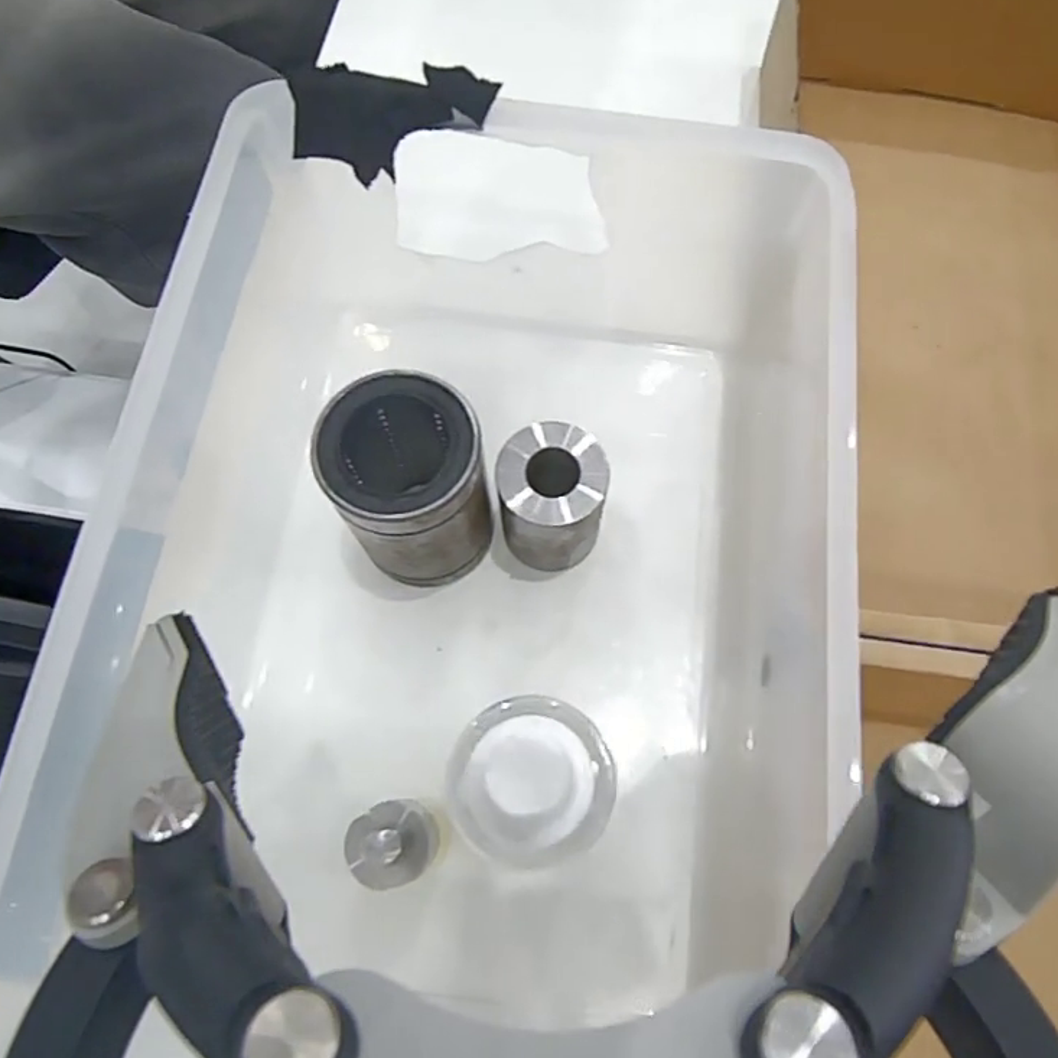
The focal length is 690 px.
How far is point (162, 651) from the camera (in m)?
0.10
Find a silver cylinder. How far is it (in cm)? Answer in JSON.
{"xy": [396, 448], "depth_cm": 24.0}
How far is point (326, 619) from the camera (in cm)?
26.5
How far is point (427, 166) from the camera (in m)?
0.23
